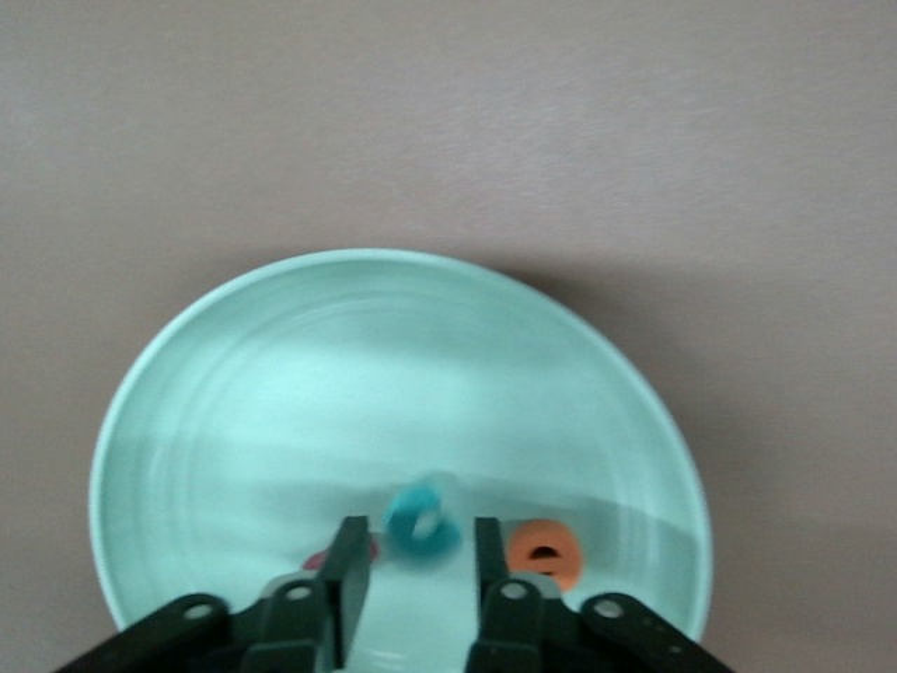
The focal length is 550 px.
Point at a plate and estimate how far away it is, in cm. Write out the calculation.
Position in the image: (341, 377)
Endpoints: (94, 460), (691, 460)
Size in pixels = 691 - 94 = 597 px
Actual size ~ 18.4 cm
Depth = focal length * actual size / size in pixels = 550 * 18.4 / 597 = 17.0 cm
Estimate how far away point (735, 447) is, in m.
0.18
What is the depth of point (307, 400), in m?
0.19
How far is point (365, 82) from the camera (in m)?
0.17
